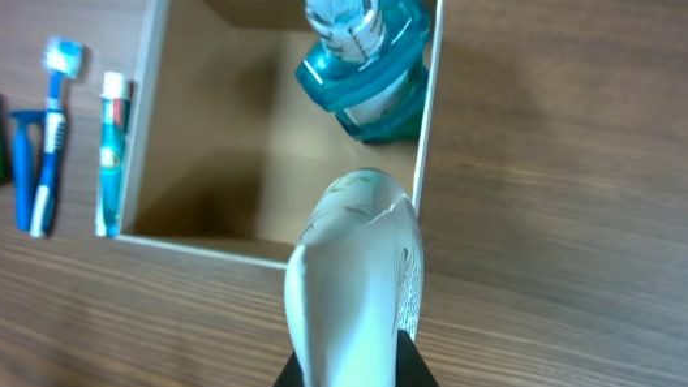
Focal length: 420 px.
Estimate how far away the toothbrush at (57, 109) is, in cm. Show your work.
True size ≈ 18.1 cm
Edge pixels: (43, 234), (65, 40)
Size in pixels = √((65 - 43)² + (234 - 40)²) = 195 px
Distance = focal length · true size / size in pixels = 420 · 18.1 / 195 = 39.0 cm
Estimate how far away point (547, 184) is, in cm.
32.5
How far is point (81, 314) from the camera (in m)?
0.383
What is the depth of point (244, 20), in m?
0.351
